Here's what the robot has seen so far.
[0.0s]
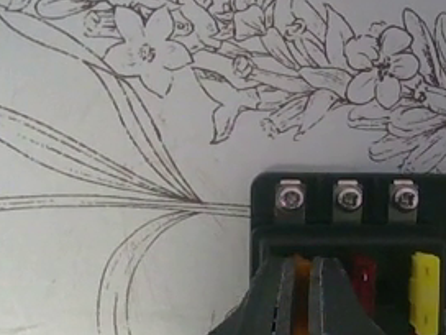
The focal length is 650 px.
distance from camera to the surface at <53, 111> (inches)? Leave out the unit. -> 6.7
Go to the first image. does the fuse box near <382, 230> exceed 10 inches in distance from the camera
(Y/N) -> N.
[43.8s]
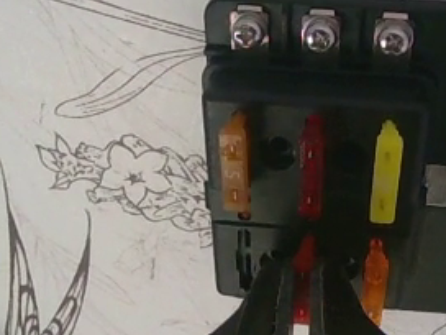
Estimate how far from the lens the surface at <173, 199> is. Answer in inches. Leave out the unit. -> 6.9
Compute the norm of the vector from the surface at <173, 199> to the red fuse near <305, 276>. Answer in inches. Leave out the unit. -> 2.2
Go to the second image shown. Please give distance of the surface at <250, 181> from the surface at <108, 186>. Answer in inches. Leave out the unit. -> 1.9
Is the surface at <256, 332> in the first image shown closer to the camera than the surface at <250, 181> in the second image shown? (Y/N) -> Y.
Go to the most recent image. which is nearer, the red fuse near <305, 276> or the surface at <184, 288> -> red fuse near <305, 276>
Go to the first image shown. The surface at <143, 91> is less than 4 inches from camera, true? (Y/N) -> N.
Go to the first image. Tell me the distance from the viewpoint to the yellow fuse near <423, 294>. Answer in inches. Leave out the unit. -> 5.9
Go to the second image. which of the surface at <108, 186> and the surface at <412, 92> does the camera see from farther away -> surface at <108, 186>
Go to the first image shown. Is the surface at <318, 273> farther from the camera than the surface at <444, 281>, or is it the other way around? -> surface at <444, 281>
